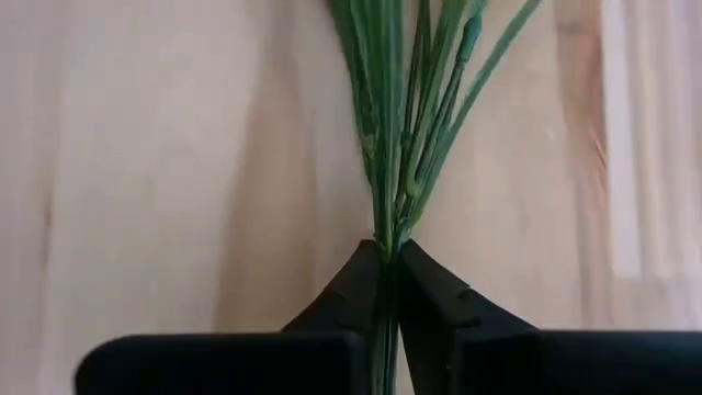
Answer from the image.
Query: In this picture, how far from the camera is the stem located at <386, 237>, in inches? Roughly is fine.
Result: 4 inches
Query: What depth does the camera see point <582, 108> at, in inches? Roughly is fine.
Result: 4 inches
Query: 4.9 inches — is point <580, 238> closer than that to the camera? Answer yes or no.
Result: Yes
Query: I'd like to know the distance between point <580, 238> and point <522, 54>. [inches] Roughly is fine.
Result: 2 inches
Query: How far does point <60, 259> lie from the point of view of this shot, in inches? Roughly is fine.
Result: 4 inches
Query: Point <24, 22> is how far from the camera, in inches? Roughly is fine.
Result: 4 inches
